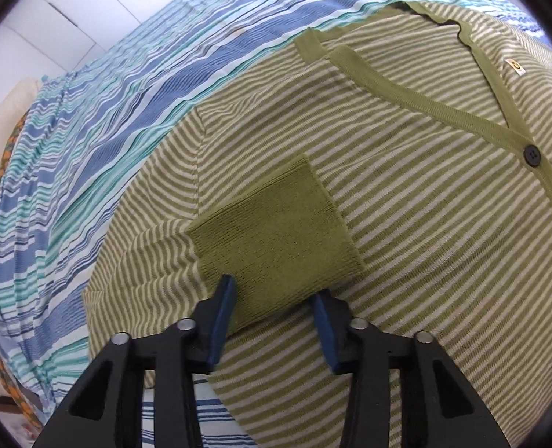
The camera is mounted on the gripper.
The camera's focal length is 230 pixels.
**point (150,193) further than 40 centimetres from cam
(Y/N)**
N

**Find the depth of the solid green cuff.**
12 centimetres

